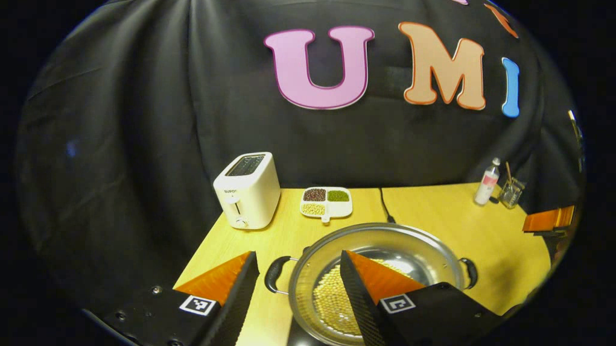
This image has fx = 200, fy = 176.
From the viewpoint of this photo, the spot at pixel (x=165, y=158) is 501 mm away.
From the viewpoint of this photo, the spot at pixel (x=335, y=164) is 570 mm away.
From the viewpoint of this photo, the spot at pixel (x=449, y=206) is 442 mm away.
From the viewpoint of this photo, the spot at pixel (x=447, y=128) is 454 mm away.
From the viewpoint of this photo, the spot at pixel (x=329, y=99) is 457 mm away.
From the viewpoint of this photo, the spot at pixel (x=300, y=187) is 620 mm away.
